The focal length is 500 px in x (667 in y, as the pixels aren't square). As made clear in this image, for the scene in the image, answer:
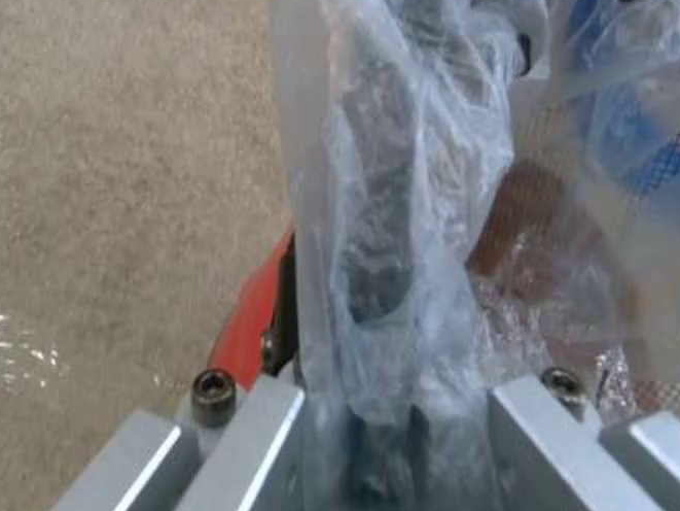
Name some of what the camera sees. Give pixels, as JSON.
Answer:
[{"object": "clear printed liner", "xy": [399, 210]}]

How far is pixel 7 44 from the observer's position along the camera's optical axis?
16.28 inches

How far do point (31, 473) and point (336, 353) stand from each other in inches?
12.59

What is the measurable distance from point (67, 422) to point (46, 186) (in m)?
0.145

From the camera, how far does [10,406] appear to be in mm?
326

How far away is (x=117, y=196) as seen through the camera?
0.413 m

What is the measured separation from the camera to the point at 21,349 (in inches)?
13.42

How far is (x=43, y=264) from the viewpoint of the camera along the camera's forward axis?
1.205 feet

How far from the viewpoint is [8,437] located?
0.320 metres

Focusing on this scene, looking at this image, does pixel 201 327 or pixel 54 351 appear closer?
pixel 54 351

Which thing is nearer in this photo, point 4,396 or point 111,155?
point 4,396

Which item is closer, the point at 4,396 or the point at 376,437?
the point at 376,437

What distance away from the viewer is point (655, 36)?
0.502 ft

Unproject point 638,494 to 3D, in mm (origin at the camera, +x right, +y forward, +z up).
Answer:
(38, 68, -23)

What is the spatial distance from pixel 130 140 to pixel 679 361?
40.9 centimetres

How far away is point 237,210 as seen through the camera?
461mm

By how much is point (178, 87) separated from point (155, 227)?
123 millimetres

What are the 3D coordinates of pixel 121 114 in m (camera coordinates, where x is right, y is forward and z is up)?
(-0.198, 0.442, 0.096)
